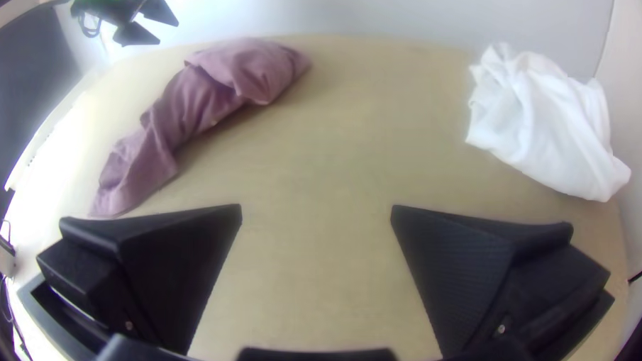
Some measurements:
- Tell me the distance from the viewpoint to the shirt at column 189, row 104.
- It's 230 millimetres away.
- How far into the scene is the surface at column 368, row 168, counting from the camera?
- The surface at column 368, row 168 sits about 211 millimetres away.
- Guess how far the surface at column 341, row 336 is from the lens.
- It's roughly 136 millimetres from the lens.
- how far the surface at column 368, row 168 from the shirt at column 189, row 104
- Best guess: 199 millimetres.
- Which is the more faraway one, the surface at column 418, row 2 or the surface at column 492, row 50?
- Farther: the surface at column 418, row 2
